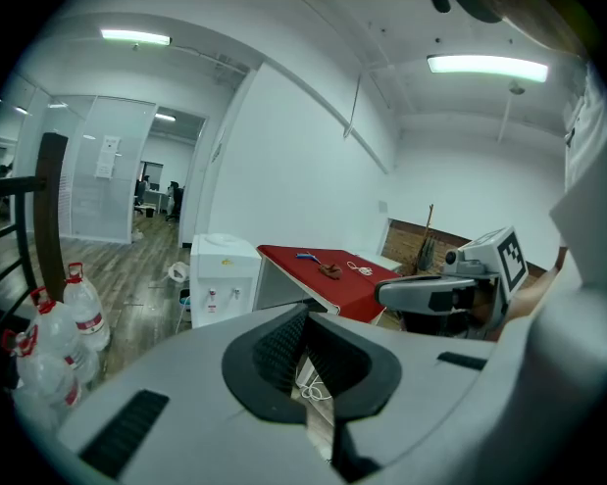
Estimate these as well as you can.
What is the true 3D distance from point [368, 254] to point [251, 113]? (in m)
2.17 m
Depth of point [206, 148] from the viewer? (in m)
1.98 m
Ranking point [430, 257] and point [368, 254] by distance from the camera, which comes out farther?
point [368, 254]
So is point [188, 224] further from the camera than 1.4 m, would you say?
yes
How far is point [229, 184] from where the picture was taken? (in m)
0.86 m
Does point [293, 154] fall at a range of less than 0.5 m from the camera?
no
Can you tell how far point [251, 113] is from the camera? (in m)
0.77 m
